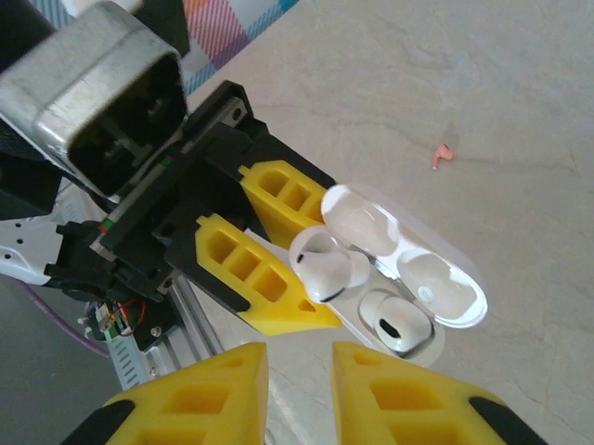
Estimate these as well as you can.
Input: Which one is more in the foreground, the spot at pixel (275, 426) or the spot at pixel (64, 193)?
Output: Depth-wise, of the spot at pixel (275, 426) and the spot at pixel (64, 193), the nearer is the spot at pixel (275, 426).
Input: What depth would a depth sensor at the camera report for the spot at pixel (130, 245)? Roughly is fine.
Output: The depth at the spot at pixel (130, 245) is 14 centimeters.
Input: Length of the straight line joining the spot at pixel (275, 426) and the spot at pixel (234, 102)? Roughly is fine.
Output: The spot at pixel (234, 102) lies at a distance from the spot at pixel (275, 426) of about 36 centimeters.
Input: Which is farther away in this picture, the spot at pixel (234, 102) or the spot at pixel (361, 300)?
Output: In this photo, of the spot at pixel (234, 102) and the spot at pixel (361, 300), the more distant one is the spot at pixel (234, 102).
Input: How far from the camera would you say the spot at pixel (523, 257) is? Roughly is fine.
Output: Judging by eye, the spot at pixel (523, 257) is 37 centimeters from the camera.
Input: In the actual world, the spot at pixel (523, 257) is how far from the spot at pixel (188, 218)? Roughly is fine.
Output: The straight-line distance between the spot at pixel (523, 257) and the spot at pixel (188, 218) is 36 centimeters.
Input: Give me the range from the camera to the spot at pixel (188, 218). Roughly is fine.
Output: In camera coordinates, the spot at pixel (188, 218) has a depth of 14 centimeters.
